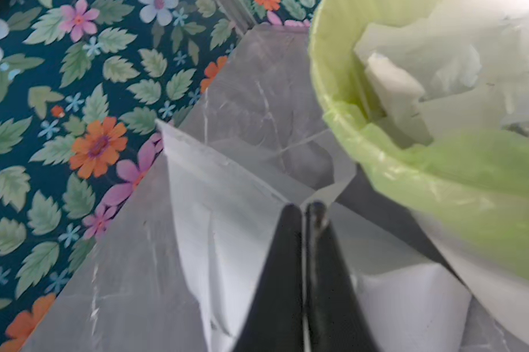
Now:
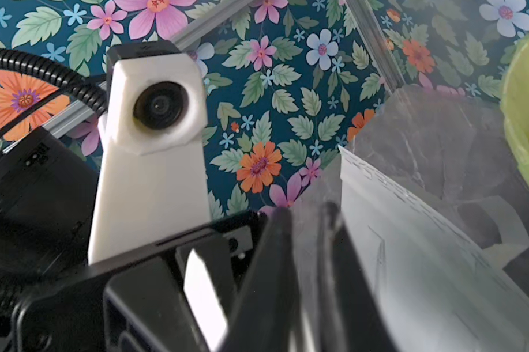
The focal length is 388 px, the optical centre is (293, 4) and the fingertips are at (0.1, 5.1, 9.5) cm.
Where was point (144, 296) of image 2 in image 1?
out of view
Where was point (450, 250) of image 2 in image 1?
[270, 213]
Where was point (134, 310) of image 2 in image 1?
out of view
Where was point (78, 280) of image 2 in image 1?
out of view
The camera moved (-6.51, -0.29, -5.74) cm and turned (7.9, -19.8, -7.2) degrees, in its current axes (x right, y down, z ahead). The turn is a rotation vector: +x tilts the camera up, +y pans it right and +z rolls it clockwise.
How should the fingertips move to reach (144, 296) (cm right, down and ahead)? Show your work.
In image 1: out of view, so can't triangulate
Estimated depth ≈ 13.4 cm
Right of the camera ≈ -5.2 cm
Down from the camera ≈ 9.4 cm
From the fingertips = (right, down, depth) - fingertips = (-5.2, 9.4, 13.4) - (0.1, 5.1, 9.5) = (-5.3, 4.3, 3.9) cm
Between the fingers? no
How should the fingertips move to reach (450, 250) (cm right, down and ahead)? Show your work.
In image 1: (270, 213)
Lens distortion: small
Without the rotation = (270, 213) rotated by (-7.9, 19.8, 7.2) degrees = (378, 300)
Disparity in x = 378 - 450 = -72 px
Pixels from centre = 378 - 293 = 85 px
Depth = (focal length · move right - pixels from centre · move ahead) / disparity = (388 · (-6.51) - 85 · (-5.74)) / (-72) = (-2525.88 - (-487.9)) / (-72) = -2037.98 / (-72) = 28.3 cm
Right of the camera ≈ 11.4 cm
Down from the camera ≈ 16.8 cm
From the fingertips = (right, down, depth) - fingertips = (11.4, 16.8, 28.3) - (0.1, 5.1, 9.5) = (11.3, 11.7, 18.8) cm
Between the fingers? no
